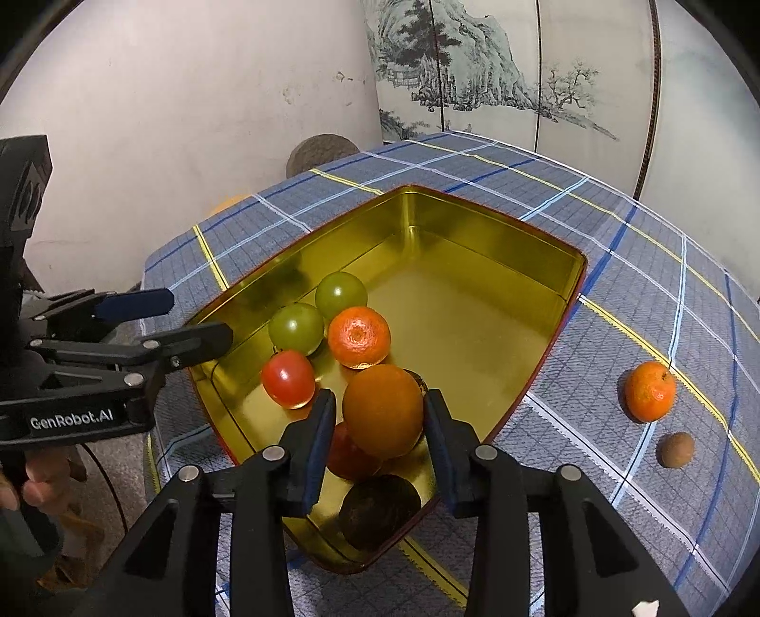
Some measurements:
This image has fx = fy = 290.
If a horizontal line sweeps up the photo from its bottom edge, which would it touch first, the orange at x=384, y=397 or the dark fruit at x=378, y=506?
the dark fruit
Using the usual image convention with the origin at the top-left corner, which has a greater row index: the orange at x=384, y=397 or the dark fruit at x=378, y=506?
the dark fruit
